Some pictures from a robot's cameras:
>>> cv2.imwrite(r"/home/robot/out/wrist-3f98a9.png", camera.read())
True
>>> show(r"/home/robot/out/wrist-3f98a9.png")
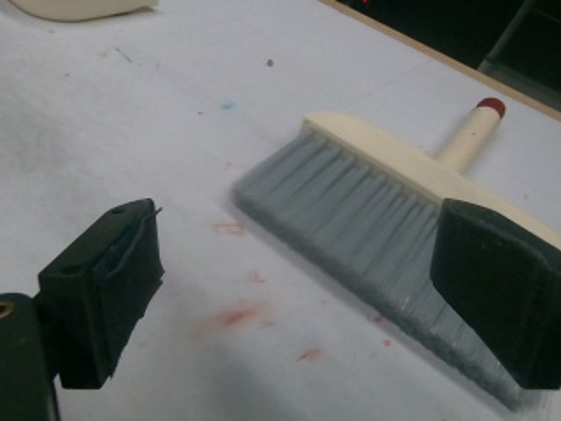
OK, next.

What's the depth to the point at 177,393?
4.8 in
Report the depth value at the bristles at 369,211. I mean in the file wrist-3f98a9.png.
7.5 in
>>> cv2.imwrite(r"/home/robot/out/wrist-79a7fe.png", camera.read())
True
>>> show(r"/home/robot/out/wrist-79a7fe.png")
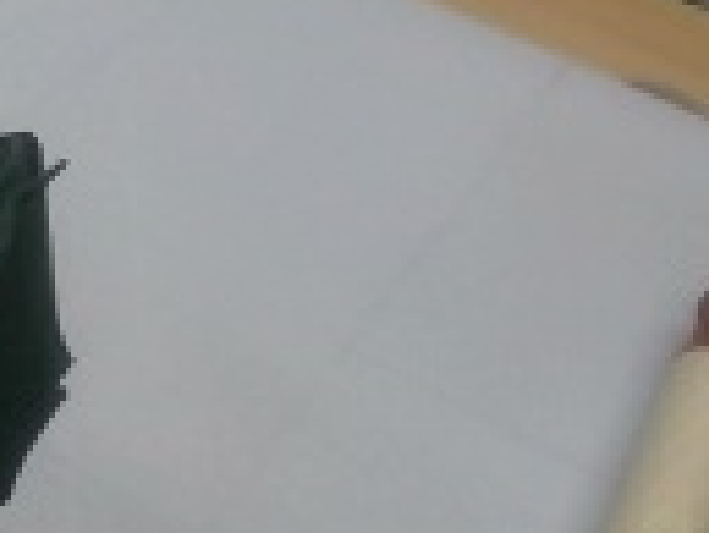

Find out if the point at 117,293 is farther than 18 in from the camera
no
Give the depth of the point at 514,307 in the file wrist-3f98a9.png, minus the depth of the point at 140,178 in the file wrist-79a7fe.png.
-10.0 in
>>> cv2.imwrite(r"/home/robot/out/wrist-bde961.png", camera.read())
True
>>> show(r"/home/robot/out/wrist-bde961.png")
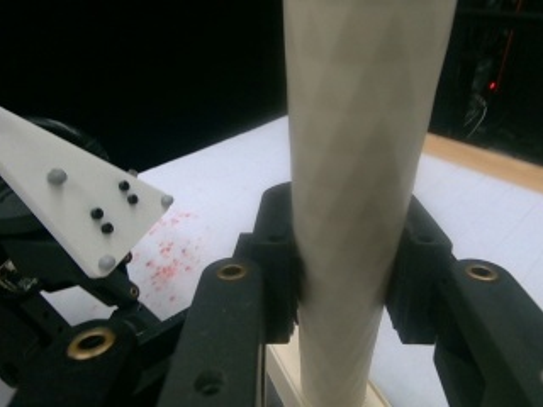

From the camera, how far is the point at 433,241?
2.9 in
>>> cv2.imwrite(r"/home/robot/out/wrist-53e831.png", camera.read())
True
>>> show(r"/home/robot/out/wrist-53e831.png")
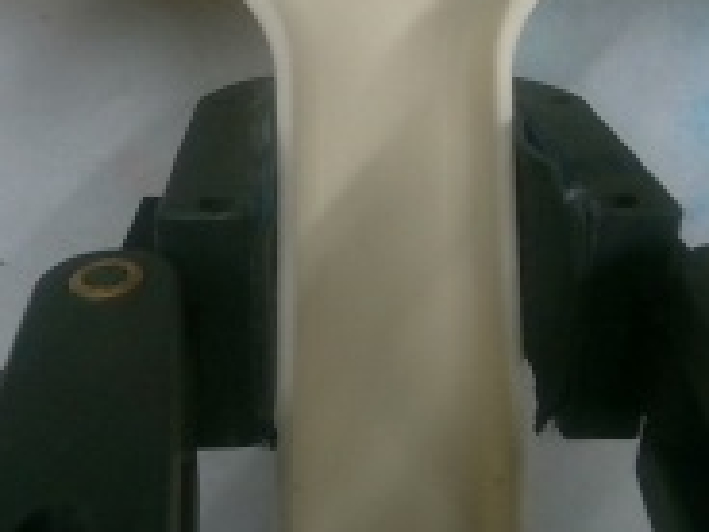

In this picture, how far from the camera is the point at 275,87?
3.5 in
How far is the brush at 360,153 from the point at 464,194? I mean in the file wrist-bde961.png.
14.1 in
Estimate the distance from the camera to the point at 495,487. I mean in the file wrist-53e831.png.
3.9 in
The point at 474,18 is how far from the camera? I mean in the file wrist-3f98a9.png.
58.0 in
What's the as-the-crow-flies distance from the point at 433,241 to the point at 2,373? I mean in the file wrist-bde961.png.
7.3 in
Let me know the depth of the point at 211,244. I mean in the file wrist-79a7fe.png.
12.5 in
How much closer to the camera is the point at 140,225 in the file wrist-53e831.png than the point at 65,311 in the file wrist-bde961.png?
8.0 in
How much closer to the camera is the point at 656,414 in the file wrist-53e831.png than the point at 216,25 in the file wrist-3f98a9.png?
10.2 in
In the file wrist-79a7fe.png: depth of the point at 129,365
11.3 in
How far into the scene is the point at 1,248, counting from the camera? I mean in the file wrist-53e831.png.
4.3 in
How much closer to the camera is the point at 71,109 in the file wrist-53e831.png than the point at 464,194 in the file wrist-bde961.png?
10.1 in
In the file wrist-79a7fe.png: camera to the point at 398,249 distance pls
12.8 in
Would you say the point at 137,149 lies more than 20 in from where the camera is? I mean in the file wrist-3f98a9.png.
no
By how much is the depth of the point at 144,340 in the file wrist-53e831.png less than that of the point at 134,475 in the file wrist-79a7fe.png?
8.0 in
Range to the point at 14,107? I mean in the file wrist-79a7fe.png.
13.5 in
